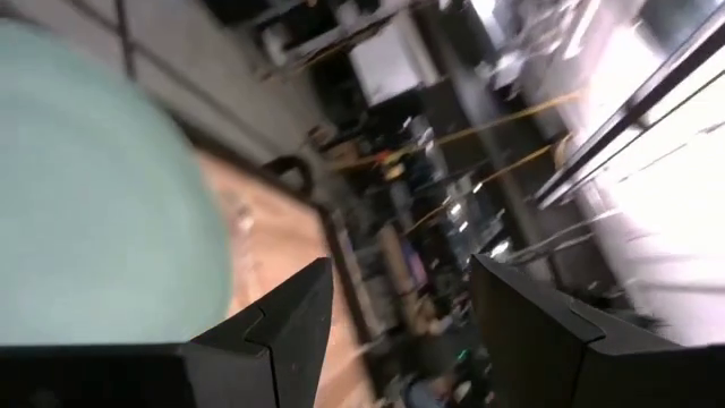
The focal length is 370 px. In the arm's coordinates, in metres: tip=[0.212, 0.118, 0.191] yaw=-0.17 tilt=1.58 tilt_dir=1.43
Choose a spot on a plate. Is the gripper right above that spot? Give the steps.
Plate: pixel (92, 194)
Spot straight below the gripper: left of the picture
Offset right in the picture ≈ -0.061 m (measured in the arm's xy plane; from this camera angle, the point appears right of the landing spot)
Offset up in the picture ≈ 0.164 m
Picture right, in the arm's axes = (cos(yaw), sin(yaw)) = (cos(-0.17), sin(-0.17)) = (0.986, -0.169)
Picture up, in the arm's axes = (-sin(yaw), cos(yaw)) = (0.169, 0.986)
Move = offset right × picture right + offset up × picture up = -0.061 × (0.986, -0.169) + 0.164 × (0.169, 0.986) = (-0.032, 0.172) m
Goal = tip + move = (0.212, 0.118) + (-0.032, 0.172) = (0.180, 0.290) m
Length of the move = √((-0.032)² + 0.172²) = 0.175 m
Lined up (within 0.02 m)? 0.175 ≥ 0.02, so no
